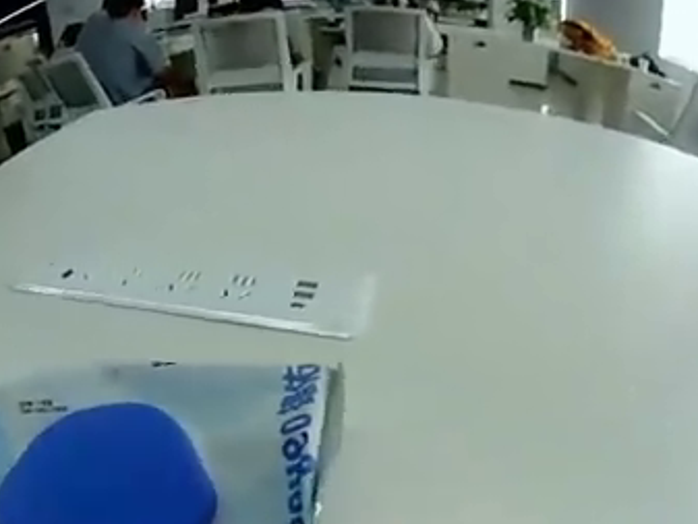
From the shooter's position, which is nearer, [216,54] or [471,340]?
[471,340]

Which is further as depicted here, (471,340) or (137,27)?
(137,27)

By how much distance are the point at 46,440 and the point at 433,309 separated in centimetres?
22.0

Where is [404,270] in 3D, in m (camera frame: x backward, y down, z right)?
(-0.294, 0.005, 0.038)

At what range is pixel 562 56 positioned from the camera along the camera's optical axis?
8.678ft

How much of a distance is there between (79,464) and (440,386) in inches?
6.79

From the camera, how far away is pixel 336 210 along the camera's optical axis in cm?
36.5

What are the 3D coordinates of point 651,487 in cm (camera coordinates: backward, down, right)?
(-15.5, 9.8, 15.3)

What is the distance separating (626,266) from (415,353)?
0.696 ft

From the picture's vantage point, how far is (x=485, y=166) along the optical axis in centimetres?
45.5

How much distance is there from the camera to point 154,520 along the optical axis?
4.83 inches

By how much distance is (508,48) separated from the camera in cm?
269.9

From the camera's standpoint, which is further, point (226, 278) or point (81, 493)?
point (226, 278)

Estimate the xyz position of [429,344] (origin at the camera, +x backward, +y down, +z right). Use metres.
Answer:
(-0.237, 0.045, 0.045)

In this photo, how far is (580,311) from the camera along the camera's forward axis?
26.0 centimetres

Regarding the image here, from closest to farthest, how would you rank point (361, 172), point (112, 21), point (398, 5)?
point (361, 172) < point (112, 21) < point (398, 5)

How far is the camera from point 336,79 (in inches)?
105.69

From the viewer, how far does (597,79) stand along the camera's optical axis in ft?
8.41

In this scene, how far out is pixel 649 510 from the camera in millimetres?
146

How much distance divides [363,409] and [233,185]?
11.40 inches

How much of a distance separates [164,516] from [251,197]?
307mm

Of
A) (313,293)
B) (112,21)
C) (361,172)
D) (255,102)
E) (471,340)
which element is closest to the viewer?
(471,340)

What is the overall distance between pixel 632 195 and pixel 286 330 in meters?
0.43
